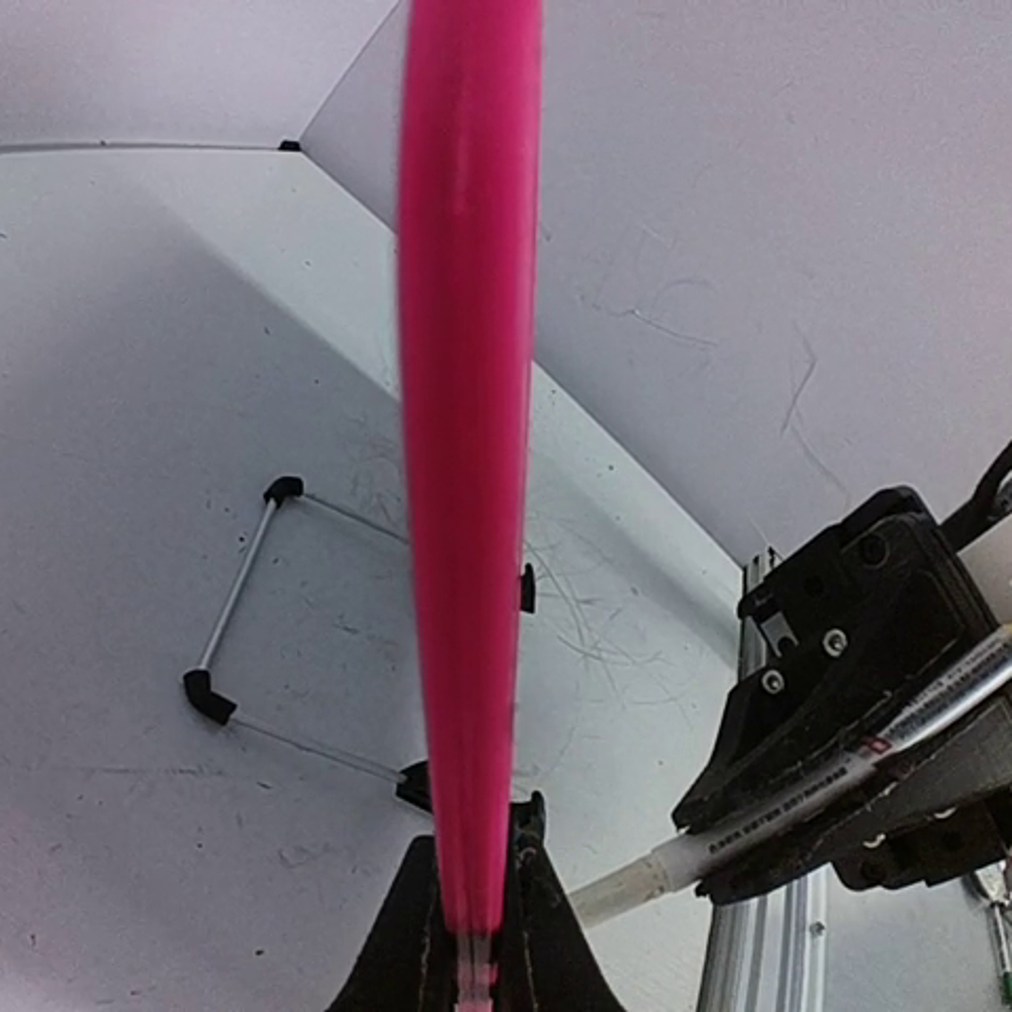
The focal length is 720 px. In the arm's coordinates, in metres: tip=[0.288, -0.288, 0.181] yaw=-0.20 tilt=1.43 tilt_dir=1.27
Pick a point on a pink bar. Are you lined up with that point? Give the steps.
Pink bar: at (473, 51)
Spot straight below the gripper: (161, 1010)
Gap right in the image: about -0.057 m, after correcting for the viewing angle (in raw pixels, the point is right of the landing spot)
Gap up in the image: about -0.010 m, after correcting for the viewing angle (in raw pixels, the point is above the landing spot)
Image right, in the arm's axes = (cos(yaw), sin(yaw)) = (cos(-0.20), sin(-0.20)) = (0.980, -0.199)
Image up, in the arm's axes = (-sin(yaw), cos(yaw)) = (0.199, 0.980)
Move = gap right * image right + gap up * image up = -0.057 * (0.980, -0.199) + (-0.010) * (0.199, 0.980) = (-0.058, 0.002) m
Goal = tip + move = (0.288, -0.288) + (-0.058, 0.002) = (0.230, -0.286) m
Distance to move = sqrt((-0.058)^2 + 0.002^2) = 0.058 m
Lined up (within 0.02 m)? 0.058 >= 0.02, so no
